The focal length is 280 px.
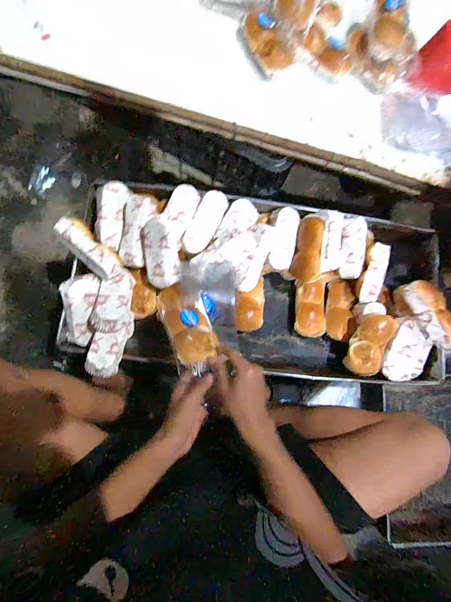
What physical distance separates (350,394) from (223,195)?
1.973 feet

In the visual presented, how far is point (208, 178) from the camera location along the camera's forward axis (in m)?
0.786

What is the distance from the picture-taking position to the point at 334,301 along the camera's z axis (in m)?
0.681

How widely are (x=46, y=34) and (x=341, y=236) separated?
2.360ft

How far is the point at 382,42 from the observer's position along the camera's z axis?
1.988 ft

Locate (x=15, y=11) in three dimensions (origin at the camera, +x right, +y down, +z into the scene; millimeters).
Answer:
(-415, -571, 560)

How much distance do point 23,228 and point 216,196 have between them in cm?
61.3

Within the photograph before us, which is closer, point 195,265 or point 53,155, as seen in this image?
point 195,265

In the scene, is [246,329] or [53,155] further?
[53,155]

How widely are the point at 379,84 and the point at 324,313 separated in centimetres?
53.7

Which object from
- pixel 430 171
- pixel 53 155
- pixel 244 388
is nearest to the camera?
pixel 244 388

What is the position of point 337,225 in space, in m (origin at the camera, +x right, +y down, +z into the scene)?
(0.248, -0.166, 0.627)

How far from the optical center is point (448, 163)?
2.197 feet

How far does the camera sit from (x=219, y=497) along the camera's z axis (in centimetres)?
37.7

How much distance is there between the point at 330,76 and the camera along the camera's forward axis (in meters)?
0.620

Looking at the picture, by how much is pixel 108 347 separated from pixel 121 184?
34.0cm

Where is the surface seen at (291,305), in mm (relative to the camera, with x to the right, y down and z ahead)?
(161, 11, 695)

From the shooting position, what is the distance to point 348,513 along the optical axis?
1.538ft

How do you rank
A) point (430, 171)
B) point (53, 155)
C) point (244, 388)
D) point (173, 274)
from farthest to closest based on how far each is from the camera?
1. point (53, 155)
2. point (430, 171)
3. point (173, 274)
4. point (244, 388)

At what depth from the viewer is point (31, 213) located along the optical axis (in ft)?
2.723

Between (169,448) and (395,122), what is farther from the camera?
(395,122)

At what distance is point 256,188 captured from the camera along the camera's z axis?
0.704 m

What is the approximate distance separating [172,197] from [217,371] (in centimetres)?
38.4
